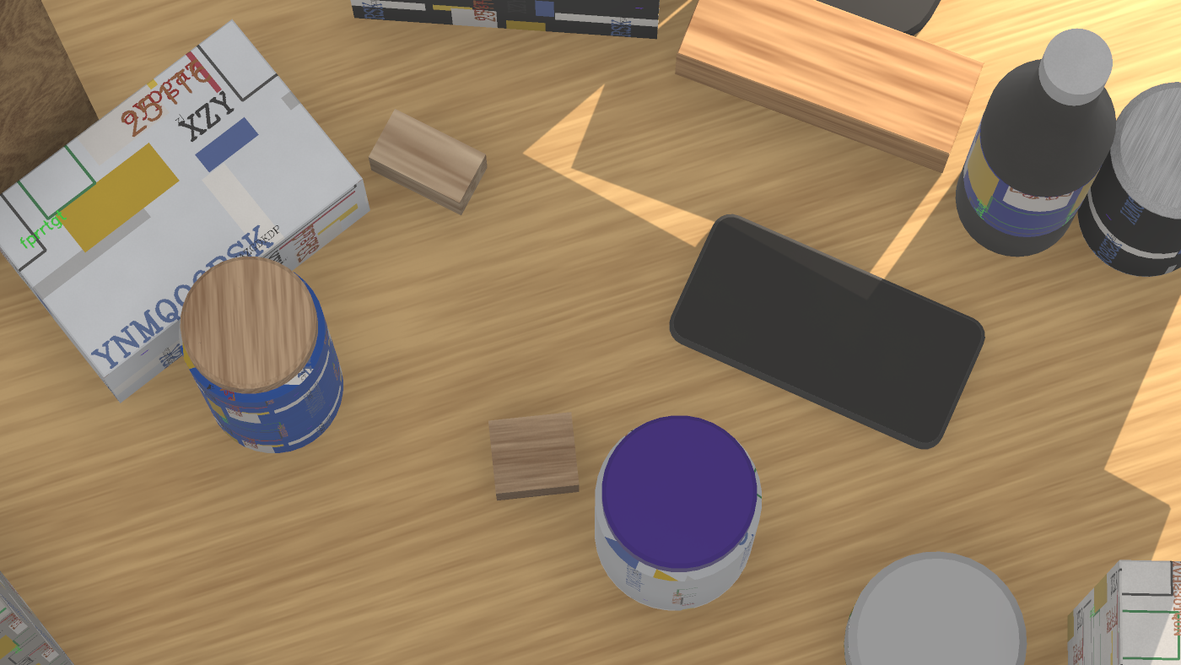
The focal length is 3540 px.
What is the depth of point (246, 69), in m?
1.712
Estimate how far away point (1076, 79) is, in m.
1.535
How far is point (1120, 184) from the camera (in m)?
1.643
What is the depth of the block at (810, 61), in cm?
173.9
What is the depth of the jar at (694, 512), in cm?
165.2
